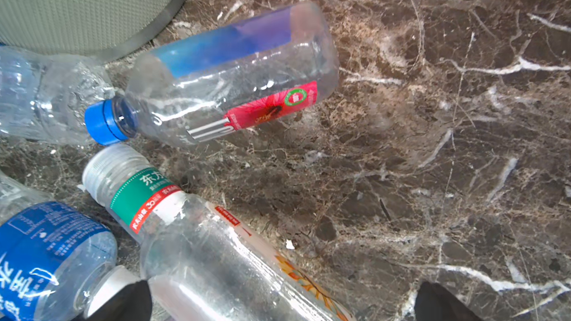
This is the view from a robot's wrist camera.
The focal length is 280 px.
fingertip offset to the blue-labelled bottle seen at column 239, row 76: Left: 2.5cm, up: 4.1cm and forward: 11.8cm
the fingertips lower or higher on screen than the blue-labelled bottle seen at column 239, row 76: Lower
